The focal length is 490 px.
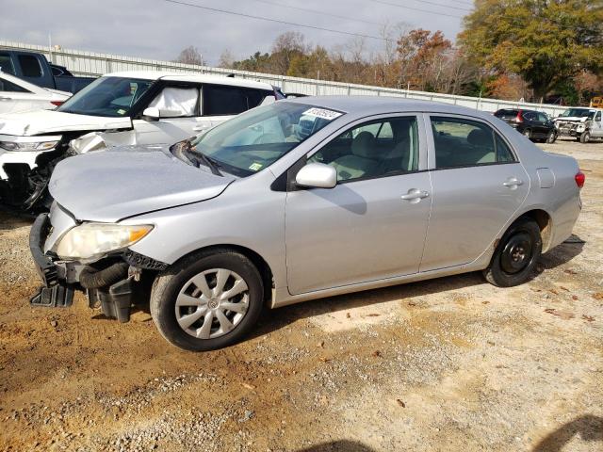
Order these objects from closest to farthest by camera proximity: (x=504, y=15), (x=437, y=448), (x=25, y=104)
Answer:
(x=437, y=448) → (x=25, y=104) → (x=504, y=15)

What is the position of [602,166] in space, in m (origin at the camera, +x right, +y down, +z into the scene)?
(9.67, -1.92, 15.60)

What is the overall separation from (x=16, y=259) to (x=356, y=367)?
345cm

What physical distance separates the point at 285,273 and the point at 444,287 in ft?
6.74

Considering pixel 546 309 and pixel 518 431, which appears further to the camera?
pixel 546 309

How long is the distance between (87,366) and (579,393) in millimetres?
3219

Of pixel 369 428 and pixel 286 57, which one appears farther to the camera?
pixel 286 57

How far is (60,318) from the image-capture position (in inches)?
143

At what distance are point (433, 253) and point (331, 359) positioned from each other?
4.35 feet

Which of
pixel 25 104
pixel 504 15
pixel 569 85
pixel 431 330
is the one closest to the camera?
pixel 431 330

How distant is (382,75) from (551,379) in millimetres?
47814

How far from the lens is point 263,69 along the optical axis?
62156 millimetres

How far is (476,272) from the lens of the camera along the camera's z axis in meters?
5.21

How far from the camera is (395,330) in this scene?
386 centimetres

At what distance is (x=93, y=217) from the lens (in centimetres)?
293

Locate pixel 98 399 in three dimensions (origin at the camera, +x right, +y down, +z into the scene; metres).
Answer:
(-1.16, 0.99, 2.78)

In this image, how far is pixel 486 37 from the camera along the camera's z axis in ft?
153

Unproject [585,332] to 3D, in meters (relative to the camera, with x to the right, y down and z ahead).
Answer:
(2.37, 0.89, 4.06)

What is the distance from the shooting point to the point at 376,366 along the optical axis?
336 cm

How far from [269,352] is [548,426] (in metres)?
1.80

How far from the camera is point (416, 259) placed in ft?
13.1

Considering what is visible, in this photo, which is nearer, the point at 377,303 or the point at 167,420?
the point at 167,420

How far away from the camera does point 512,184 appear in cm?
432
